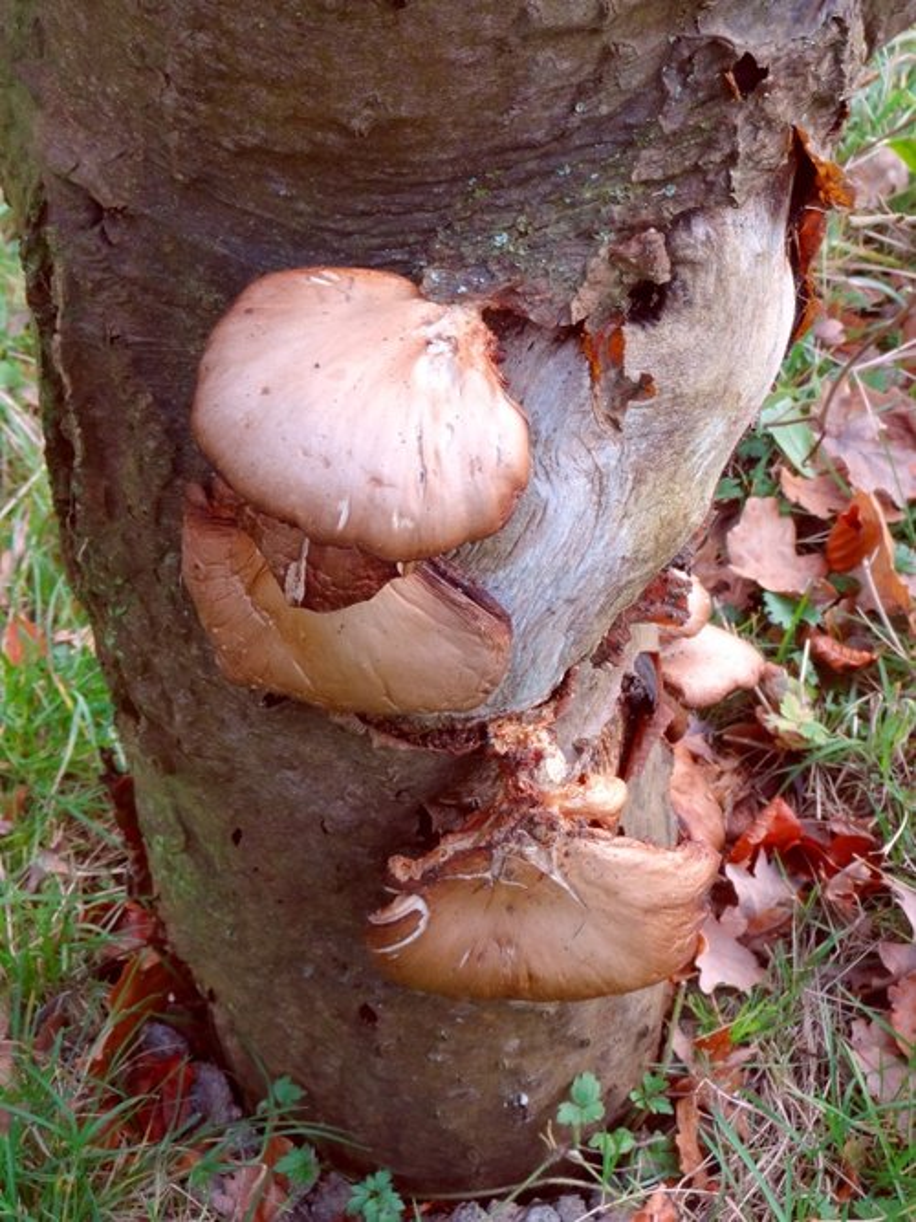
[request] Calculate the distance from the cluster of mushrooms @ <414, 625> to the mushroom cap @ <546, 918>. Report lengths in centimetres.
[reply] The real-world distance between the cluster of mushrooms @ <414, 625> and the mushroom cap @ <546, 918> is approximately 17.6 cm.
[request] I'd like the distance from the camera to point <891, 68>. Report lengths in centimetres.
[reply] The distance between the camera and point <891, 68> comes out to 167.3 cm.
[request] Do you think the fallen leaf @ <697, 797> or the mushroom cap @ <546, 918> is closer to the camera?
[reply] Of the fallen leaf @ <697, 797> and the mushroom cap @ <546, 918>, nearest the camera position is the mushroom cap.
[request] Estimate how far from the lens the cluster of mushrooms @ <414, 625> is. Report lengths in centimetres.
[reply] From the lens, the cluster of mushrooms @ <414, 625> is about 71.9 cm away.
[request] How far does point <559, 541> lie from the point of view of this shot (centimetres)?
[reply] Along the camera's viewing axis, point <559, 541> is 73.7 cm out.
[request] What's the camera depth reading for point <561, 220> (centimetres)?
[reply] Seen from the camera, point <561, 220> lies at a depth of 69.0 cm.
